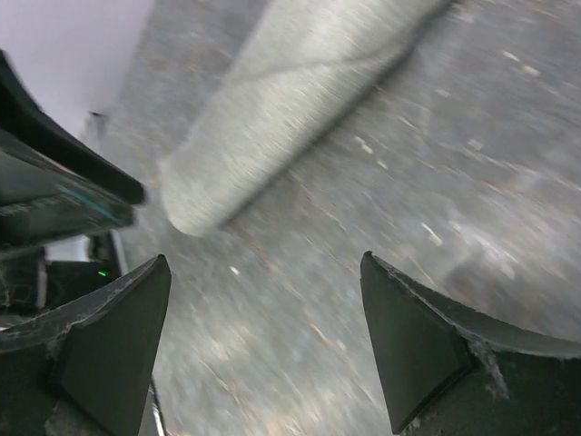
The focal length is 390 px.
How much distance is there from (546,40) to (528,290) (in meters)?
0.095

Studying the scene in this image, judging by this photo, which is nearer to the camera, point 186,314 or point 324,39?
point 324,39

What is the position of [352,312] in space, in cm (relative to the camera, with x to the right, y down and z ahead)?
(3.2, 4.9, 20.4)

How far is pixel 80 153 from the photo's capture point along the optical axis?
0.225 metres

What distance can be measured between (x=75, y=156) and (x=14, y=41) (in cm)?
42.3

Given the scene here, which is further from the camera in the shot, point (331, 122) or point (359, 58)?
point (331, 122)

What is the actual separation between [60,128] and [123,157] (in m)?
0.266

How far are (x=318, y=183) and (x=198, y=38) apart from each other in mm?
226

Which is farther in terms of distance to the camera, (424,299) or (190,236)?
(190,236)

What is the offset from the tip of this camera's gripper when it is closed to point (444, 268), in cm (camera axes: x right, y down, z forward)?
(7.6, 0.4, 2.4)

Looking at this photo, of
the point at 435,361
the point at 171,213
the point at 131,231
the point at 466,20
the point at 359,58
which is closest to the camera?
the point at 435,361

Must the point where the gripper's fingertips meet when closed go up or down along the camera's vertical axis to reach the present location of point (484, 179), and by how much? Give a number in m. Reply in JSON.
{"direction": "up", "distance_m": 0.033}

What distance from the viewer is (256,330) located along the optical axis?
258mm

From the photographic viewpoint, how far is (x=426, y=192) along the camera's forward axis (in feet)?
0.599

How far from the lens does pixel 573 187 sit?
143mm

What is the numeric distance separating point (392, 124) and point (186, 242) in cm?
21.0

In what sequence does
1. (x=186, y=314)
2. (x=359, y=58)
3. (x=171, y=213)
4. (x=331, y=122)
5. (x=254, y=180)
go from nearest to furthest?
(x=359, y=58), (x=331, y=122), (x=254, y=180), (x=171, y=213), (x=186, y=314)

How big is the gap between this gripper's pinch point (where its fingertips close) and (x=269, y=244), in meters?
0.109

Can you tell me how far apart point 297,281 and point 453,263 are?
9.4 cm

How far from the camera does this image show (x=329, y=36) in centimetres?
20.0

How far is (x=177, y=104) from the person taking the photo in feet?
1.258

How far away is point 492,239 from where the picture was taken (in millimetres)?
160

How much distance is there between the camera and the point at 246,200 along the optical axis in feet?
0.875

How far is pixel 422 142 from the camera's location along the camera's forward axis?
0.612ft

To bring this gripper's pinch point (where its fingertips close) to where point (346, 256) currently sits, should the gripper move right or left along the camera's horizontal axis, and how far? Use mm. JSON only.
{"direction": "right", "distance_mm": 40}

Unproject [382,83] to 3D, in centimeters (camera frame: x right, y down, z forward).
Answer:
(4.8, -7.0, 20.7)

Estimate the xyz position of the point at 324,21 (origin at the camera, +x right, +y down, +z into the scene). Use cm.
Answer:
(1.7, -9.9, 19.9)
